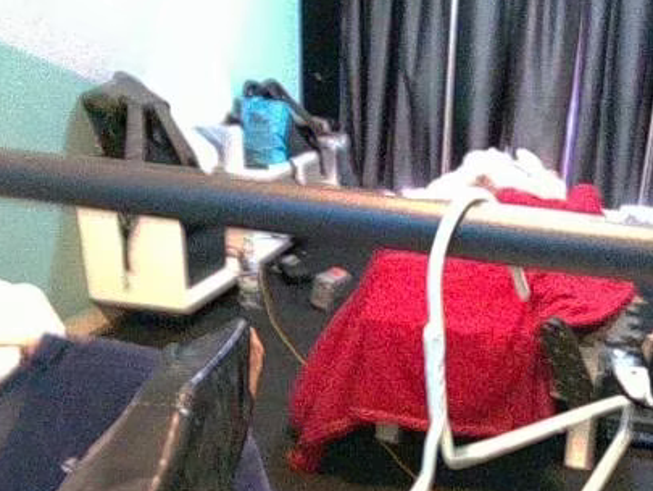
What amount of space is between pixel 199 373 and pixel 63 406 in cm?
29.3

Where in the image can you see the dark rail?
[191,197]

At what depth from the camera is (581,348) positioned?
1.121m

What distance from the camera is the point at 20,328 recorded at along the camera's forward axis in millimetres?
369

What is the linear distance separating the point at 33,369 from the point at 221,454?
292 mm

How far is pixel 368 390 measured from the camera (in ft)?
4.084

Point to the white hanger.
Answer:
(436, 373)

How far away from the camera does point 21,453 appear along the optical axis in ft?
1.119

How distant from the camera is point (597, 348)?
1.136m

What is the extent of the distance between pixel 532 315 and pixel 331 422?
17.62 inches

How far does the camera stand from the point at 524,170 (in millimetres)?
1673

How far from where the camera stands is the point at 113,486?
7.1cm

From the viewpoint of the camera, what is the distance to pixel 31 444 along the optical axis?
0.343 m

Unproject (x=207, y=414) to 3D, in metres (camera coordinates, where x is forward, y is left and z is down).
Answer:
(0.084, 0.015, 0.021)

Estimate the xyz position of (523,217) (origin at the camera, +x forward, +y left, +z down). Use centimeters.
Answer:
(27.0, -8.3, -1.2)
